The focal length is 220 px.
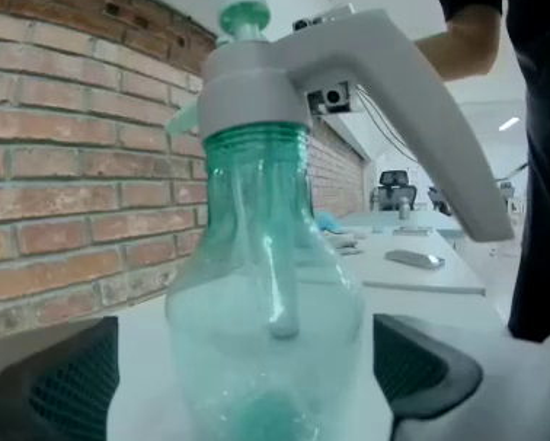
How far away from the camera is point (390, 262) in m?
0.558

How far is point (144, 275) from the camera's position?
391mm

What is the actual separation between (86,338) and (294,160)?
12.8cm

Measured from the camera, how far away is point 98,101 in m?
0.296

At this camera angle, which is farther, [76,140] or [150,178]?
[150,178]

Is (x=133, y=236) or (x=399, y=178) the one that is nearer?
(x=133, y=236)

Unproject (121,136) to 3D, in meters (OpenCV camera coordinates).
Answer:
(-0.291, -0.162, 0.344)

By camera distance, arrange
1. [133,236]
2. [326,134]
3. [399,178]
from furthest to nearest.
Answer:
[399,178], [326,134], [133,236]

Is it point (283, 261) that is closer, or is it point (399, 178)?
point (283, 261)

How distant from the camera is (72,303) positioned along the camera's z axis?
0.265 metres

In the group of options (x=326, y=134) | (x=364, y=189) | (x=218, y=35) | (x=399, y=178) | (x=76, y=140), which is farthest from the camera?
(x=364, y=189)

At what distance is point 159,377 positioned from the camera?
203 mm

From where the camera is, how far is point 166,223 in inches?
17.28

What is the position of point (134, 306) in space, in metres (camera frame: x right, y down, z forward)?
(-0.270, 0.171, 0.364)

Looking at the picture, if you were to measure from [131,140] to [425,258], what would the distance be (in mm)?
745

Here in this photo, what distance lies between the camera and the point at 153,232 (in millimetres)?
411

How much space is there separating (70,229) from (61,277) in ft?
0.266

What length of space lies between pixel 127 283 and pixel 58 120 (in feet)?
1.046

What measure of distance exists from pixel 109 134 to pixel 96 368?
1.345 feet

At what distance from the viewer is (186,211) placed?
1.600 feet

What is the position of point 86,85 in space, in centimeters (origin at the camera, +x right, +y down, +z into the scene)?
(-33.3, -24.5, 27.1)

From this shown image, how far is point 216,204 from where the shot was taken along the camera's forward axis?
0.112 meters

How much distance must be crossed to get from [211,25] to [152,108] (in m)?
0.311
